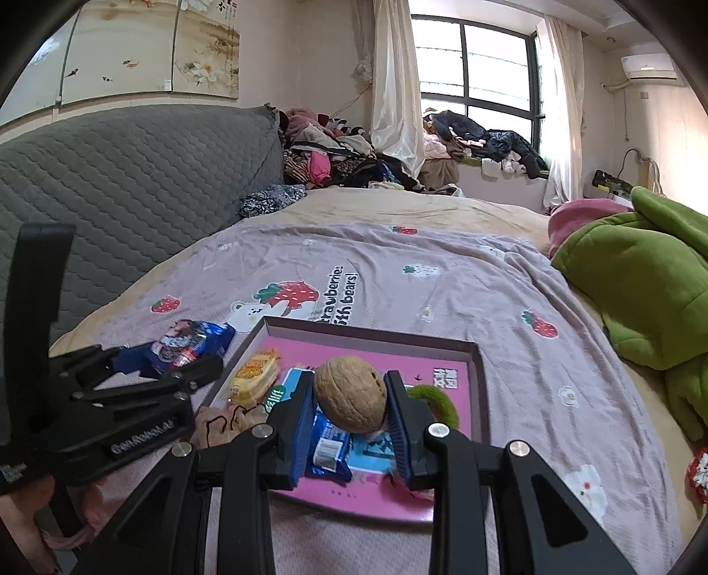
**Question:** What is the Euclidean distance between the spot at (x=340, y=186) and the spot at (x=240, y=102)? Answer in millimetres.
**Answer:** Somewhere around 892 millimetres.

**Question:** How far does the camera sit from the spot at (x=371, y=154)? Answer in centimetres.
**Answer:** Somewhere near 169.4 centimetres.

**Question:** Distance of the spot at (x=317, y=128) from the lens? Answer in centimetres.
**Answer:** Depth: 151.7 centimetres.

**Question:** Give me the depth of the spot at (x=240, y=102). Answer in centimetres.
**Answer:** The depth is 122.5 centimetres.

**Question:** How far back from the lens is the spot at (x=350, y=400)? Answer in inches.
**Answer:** Roughly 3.7 inches from the viewpoint.

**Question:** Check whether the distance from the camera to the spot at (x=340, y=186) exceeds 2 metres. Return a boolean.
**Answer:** false

